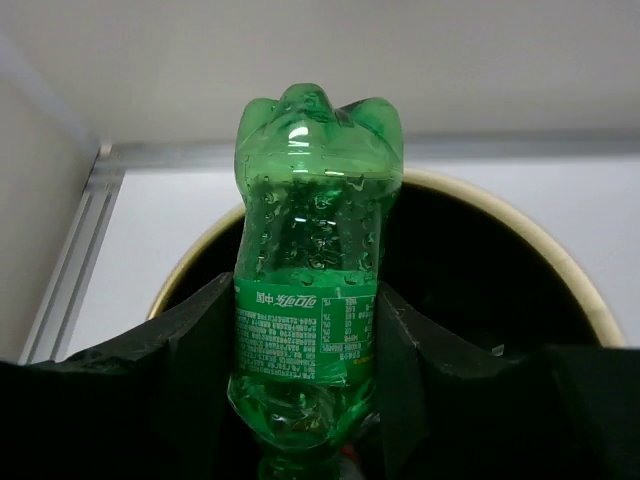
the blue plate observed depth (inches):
Blue plate not visible.
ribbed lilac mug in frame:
False.
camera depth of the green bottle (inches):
4.9
